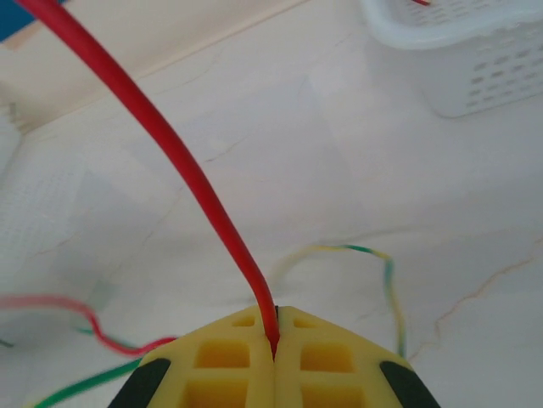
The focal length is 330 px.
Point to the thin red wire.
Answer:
[182, 161]

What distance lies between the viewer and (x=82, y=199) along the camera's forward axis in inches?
16.63

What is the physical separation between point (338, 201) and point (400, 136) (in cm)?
7.3

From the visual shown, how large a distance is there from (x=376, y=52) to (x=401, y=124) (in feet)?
0.335

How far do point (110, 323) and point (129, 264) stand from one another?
0.056 meters

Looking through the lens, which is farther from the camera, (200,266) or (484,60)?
(200,266)

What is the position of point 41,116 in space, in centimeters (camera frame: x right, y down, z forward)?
(-43.7, -16.6, 63.0)

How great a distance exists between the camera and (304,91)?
0.346 metres

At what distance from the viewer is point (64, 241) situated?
15.43 inches

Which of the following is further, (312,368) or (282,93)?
(282,93)

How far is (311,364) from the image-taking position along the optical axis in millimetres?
72

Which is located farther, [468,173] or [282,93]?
[282,93]

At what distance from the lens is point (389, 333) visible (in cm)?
19.9

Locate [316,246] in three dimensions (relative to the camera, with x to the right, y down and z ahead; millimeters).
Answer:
(35, 32, 249)

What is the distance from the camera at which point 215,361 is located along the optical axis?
0.073 metres

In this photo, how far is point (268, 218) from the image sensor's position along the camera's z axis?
281 millimetres

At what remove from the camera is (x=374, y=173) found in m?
0.259

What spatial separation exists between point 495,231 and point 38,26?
63.0cm
